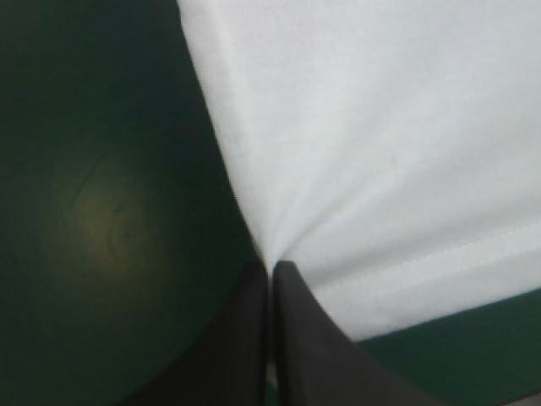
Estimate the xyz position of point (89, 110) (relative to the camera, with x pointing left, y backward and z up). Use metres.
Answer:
(0.083, -0.195, 0.033)

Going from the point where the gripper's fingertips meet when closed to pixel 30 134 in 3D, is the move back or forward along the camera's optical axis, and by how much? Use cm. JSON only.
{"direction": "forward", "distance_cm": 7.6}

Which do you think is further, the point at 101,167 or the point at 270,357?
the point at 101,167

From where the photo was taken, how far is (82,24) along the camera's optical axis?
193mm

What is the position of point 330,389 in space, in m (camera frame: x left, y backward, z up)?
(-0.009, -0.062, -0.030)

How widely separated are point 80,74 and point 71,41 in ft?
0.050

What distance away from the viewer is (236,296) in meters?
0.095

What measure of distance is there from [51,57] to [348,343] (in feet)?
0.607

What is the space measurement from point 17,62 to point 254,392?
0.193 m

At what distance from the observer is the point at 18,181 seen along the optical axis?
7.74 inches

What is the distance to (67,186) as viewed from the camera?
0.644ft

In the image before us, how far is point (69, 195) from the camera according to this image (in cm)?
19.6

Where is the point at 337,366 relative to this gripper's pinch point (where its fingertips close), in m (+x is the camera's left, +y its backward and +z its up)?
(-0.010, 0.051, 0.002)

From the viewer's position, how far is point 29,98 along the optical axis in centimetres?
19.5

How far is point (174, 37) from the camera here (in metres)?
0.193

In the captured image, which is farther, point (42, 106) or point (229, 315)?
point (42, 106)

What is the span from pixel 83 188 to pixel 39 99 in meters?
0.046

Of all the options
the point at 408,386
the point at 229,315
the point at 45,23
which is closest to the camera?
the point at 408,386

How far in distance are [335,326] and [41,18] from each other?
0.190m

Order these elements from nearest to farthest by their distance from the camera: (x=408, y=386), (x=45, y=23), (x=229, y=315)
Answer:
(x=408, y=386)
(x=229, y=315)
(x=45, y=23)

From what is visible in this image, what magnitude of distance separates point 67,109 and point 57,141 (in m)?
0.016

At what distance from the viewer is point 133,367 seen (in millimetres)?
199

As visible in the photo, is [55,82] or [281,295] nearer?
[281,295]

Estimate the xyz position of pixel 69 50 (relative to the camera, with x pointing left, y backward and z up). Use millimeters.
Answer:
(91, -194, 61)

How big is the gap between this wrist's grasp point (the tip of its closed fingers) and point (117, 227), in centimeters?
10.5

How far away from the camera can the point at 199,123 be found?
0.196m
